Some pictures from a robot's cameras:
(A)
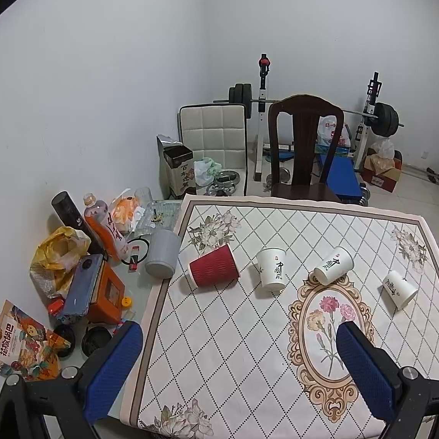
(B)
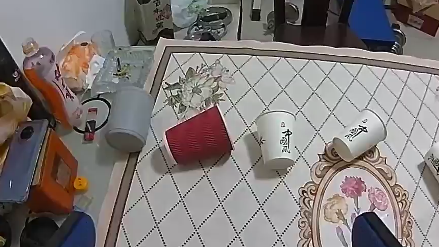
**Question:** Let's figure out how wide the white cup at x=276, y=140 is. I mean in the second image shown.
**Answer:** 6.1 centimeters

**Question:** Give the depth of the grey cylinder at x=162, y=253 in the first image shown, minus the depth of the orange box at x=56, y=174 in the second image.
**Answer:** 7.4 centimeters

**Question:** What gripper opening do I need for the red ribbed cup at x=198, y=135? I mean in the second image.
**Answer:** 10.2 centimeters

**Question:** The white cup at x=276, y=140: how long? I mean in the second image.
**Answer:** 10.3 centimeters

